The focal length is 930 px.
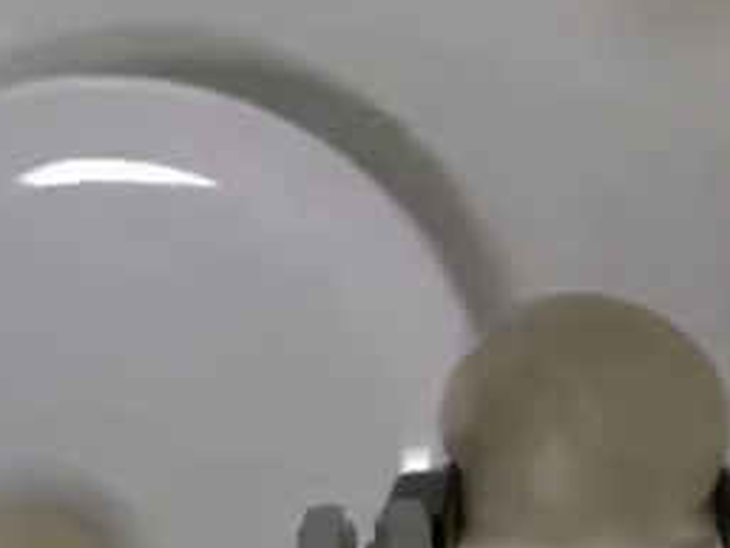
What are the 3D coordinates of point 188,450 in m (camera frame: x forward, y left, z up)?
(0.470, 0.081, -0.084)

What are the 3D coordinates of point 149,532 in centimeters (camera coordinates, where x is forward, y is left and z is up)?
(47.9, 10.1, -12.5)

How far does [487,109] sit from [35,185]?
8.08 inches

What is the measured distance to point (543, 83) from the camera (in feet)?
1.422

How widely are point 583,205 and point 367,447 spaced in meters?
0.159

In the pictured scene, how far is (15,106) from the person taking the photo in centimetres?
43.8

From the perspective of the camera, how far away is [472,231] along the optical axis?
1.468 feet

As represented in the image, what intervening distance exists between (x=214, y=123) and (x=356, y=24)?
0.078m

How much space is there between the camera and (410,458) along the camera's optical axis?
18.30 inches

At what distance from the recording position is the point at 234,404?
0.464m

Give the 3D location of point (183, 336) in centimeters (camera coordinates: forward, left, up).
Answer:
(45.9, 8.1, -2.9)

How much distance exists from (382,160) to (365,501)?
16.8 centimetres

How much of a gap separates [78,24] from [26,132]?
5.2cm

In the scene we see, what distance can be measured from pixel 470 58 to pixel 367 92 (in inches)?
1.97

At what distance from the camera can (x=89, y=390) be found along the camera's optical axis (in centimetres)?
46.6

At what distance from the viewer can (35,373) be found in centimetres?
46.6

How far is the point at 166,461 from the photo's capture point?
471 millimetres

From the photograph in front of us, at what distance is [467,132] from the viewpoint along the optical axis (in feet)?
1.441
